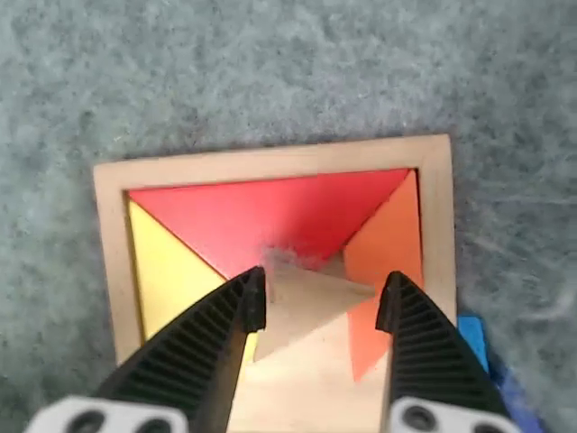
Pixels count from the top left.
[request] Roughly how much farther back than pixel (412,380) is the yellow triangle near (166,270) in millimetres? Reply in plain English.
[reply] Approximately 70 millimeters.
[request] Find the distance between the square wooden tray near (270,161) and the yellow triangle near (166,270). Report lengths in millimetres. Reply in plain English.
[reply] 58 millimeters or so.
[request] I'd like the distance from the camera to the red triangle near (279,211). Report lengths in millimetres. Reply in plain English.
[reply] Somewhere near 141 millimeters.
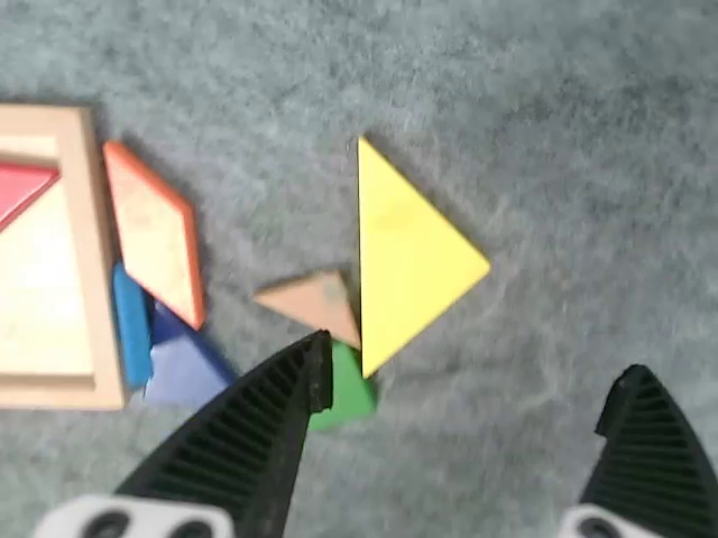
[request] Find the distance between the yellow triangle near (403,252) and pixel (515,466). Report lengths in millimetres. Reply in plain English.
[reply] 120 millimeters or so.
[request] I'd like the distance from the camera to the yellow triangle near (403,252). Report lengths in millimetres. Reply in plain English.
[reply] Somewhere near 194 millimeters.
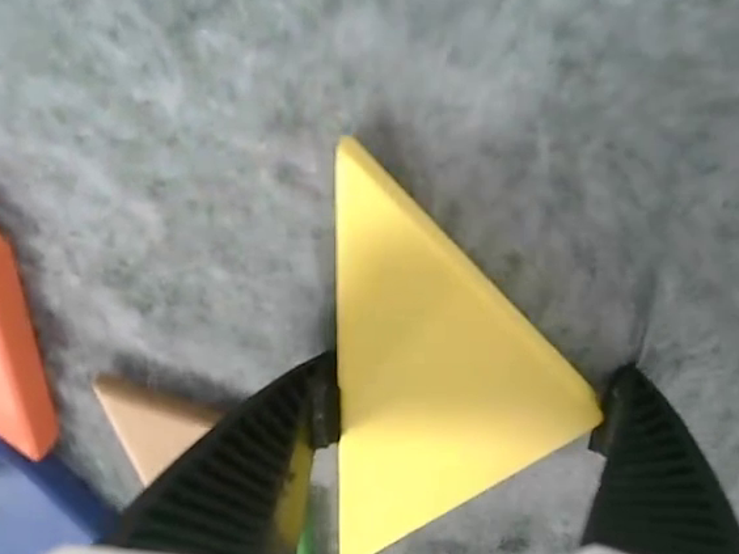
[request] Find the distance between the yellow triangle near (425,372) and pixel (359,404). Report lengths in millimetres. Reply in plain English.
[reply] 15 millimeters or so.
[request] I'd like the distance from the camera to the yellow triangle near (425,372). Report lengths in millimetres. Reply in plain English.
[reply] Somewhere near 108 millimeters.
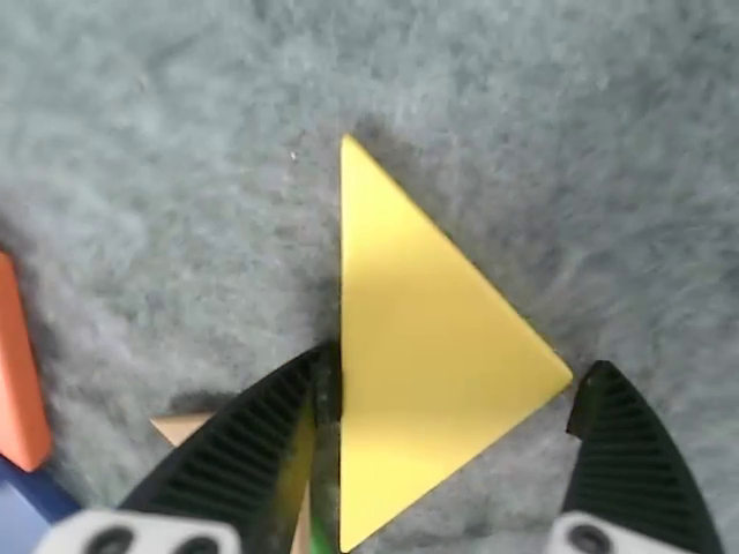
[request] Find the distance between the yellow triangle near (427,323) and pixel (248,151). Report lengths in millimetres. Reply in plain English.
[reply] 50 millimeters or so.
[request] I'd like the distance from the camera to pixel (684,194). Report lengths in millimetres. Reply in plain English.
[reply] Somewhere near 107 millimeters.
